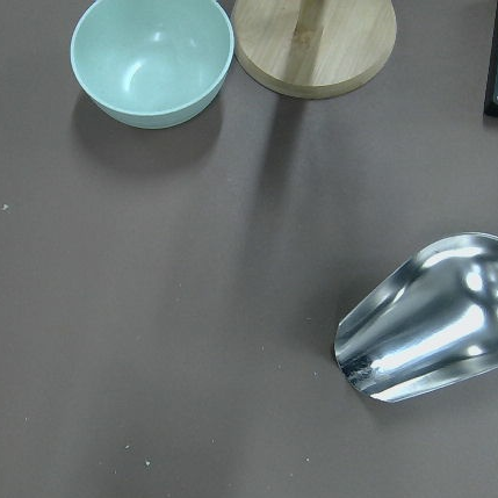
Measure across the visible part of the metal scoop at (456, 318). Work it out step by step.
Actual span ≈ 9.7 cm
Edge pixels: (431, 245), (476, 373)
Span in the image = √((476 − 431)² + (373 − 245)²) = 136 px
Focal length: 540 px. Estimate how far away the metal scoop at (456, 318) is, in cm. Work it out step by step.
Distance = focal length × actual span / span in the image = 540 × 9.7 / 136 = 38.5 cm
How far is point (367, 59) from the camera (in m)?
0.477
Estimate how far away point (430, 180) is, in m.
0.451
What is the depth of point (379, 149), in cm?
46.3
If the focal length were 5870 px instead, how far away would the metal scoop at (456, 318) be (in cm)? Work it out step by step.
Distance = focal length × actual span / span in the image = 5870 × 9.7 / 136 = 418.7 cm
